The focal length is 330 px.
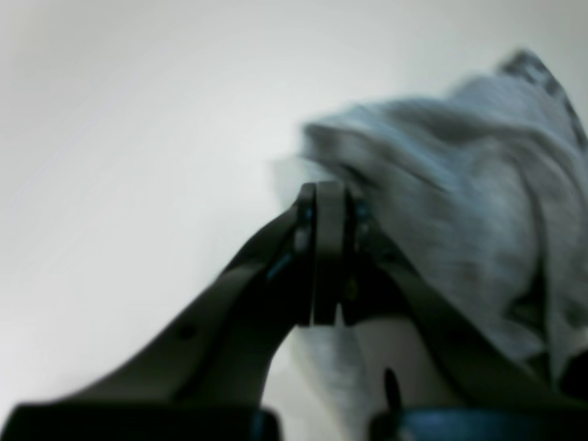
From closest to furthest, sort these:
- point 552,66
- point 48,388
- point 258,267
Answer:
1. point 258,267
2. point 48,388
3. point 552,66

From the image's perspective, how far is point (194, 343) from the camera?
62 mm

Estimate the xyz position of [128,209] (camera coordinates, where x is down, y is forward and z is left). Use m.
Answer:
(-0.006, 0.174, 0.081)

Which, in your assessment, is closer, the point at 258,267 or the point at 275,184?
the point at 258,267

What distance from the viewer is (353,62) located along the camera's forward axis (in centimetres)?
20.5

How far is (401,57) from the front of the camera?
8.38 inches

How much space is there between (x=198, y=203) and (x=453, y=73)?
0.621 ft

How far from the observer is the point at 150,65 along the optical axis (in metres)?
0.18

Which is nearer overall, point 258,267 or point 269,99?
point 258,267

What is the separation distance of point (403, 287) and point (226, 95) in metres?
0.15

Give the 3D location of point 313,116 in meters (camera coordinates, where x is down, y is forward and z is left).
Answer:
(-0.062, 0.197, -0.012)

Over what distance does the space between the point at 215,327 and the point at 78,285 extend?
133 millimetres

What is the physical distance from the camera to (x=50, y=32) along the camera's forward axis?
173mm

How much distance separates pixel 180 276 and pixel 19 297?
0.221 feet

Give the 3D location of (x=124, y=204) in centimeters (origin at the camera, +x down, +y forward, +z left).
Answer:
(-0.8, 17.4, 8.3)

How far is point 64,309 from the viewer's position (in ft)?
0.54

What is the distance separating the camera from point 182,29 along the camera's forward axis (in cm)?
18.5

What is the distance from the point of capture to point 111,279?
170 millimetres

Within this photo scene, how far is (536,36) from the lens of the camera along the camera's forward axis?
0.788ft

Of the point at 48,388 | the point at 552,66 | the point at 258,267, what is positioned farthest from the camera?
the point at 552,66

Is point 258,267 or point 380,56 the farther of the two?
point 380,56

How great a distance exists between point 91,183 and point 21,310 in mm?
64

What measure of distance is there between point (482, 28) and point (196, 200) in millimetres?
234
